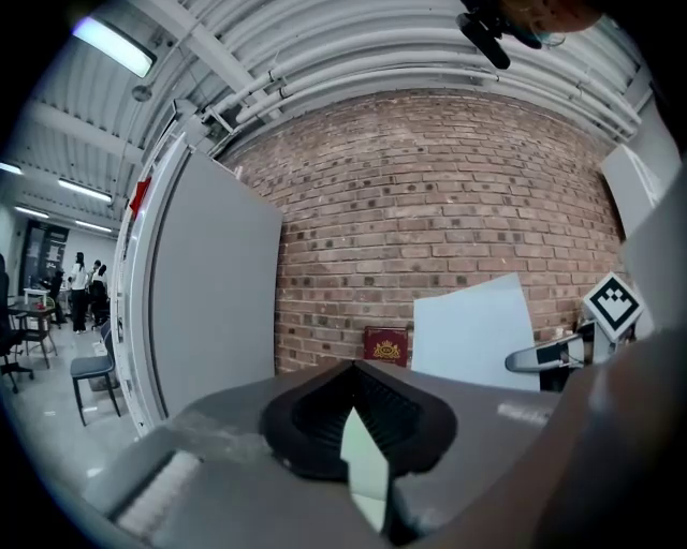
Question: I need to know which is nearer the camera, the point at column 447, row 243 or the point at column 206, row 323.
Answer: point at column 206, row 323

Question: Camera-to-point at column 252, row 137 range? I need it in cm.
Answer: 115.7

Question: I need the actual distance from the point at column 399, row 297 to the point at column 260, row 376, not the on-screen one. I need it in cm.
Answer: 66.6

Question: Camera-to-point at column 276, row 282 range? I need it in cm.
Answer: 79.7

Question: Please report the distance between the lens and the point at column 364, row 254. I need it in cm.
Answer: 66.6

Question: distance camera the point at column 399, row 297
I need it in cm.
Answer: 60.1

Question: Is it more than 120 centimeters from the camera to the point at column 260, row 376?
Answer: no

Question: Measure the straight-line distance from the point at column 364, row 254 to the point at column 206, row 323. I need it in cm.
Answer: 61.7

